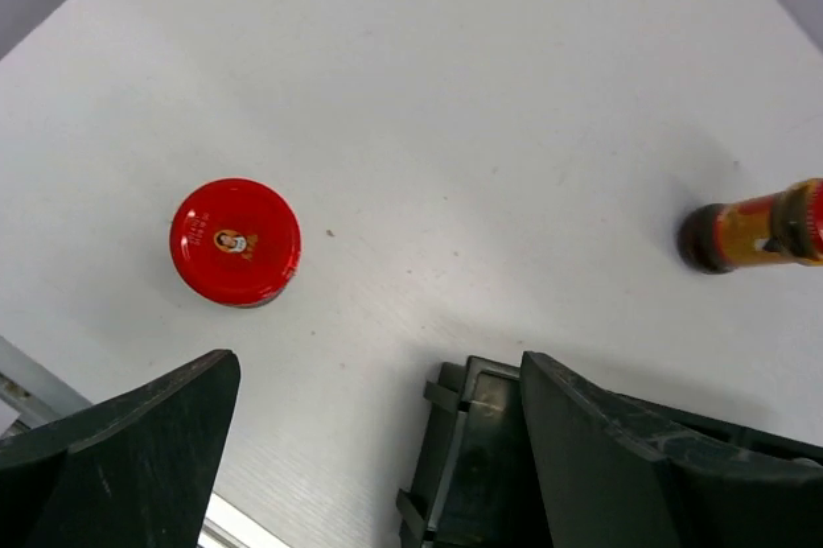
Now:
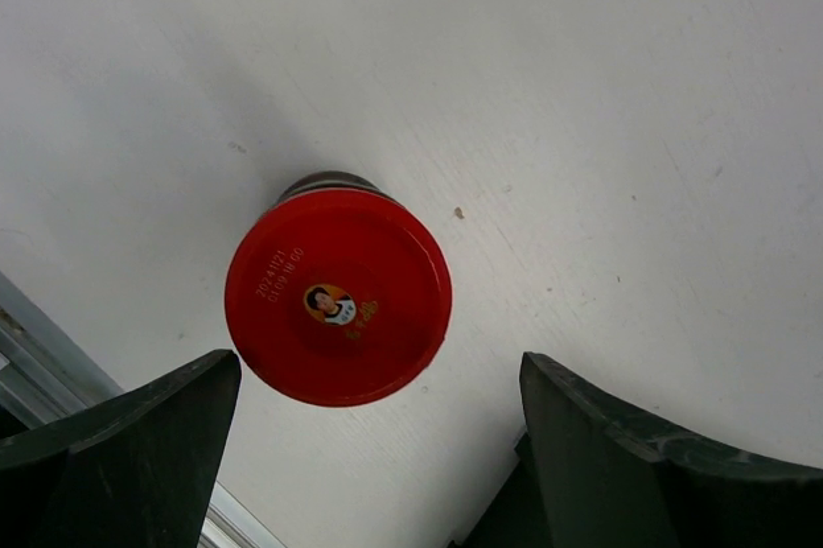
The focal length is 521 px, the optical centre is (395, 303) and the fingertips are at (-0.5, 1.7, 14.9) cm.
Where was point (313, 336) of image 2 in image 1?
[224, 261]
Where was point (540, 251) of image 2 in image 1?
[394, 247]
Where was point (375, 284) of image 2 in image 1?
[255, 225]
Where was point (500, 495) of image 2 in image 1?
[424, 437]
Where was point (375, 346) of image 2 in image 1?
[260, 262]
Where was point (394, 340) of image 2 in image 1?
[269, 256]
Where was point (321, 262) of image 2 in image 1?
[222, 218]
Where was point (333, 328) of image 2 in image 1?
[234, 254]
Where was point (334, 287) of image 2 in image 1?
[231, 230]
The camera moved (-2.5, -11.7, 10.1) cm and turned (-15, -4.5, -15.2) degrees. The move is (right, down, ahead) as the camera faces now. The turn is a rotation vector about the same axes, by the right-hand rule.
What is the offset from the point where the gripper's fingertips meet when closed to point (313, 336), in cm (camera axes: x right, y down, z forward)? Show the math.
In image 1: (224, 261)
Lens distortion: small
Without the rotation = (224, 261) rotated by (15, 4.5, 15.2) degrees = (294, 80)
Disparity in y = 80 - 336 = -256 px
Pixels from centre = 80 - 303 = -223 px
Depth = (focal length * move down - pixels from centre * move ahead) / disparity = (521 * (-11.7) - (-223) * 10.1) / (-256) = (-6095.7 - (-2252.3)) / (-256) = -3843.4 / (-256) = 15.0 cm
Right of the camera = (x - centre x) * depth / focal length = (313 - 395) * 15.0 / 521 = -2.4 cm
Down from the camera = (y - centre y) * depth / focal length = (336 - 303) * 15.0 / 521 = 1.0 cm
From the fingertips = (right, down, depth) - fingertips = (-2.4, 1.0, 15.0) - (-0.5, 1.7, 14.9) = (-1.9, -0.7, 0.1) cm
Between the fingers? maybe
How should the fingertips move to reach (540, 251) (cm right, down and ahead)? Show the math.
In image 1: (394, 247)
Lens distortion: small
Without the rotation = (394, 247) rotated by (15, 4.5, 15.2) degrees = (471, 110)
Disparity in y = 110 - 251 = -141 px
Pixels from centre = 110 - 303 = -193 px
Depth = (focal length * move down - pixels from centre * move ahead) / disparity = (521 * (-11.7) - (-193) * 10.1) / (-141) = (-6095.7 - (-1949.3)) / (-141) = -4146.4 / (-141) = 29.4 cm
Right of the camera = (x - centre x) * depth / focal length = (540 - 395) * 29.4 / 521 = 8.2 cm
Down from the camera = (y - centre y) * depth / focal length = (251 - 303) * 29.4 / 521 = -2.9 cm
From the fingertips = (right, down, depth) - fingertips = (8.2, -2.9, 29.4) - (-0.5, 1.7, 14.9) = (8.7, -4.6, 14.5) cm
Between the fingers? no
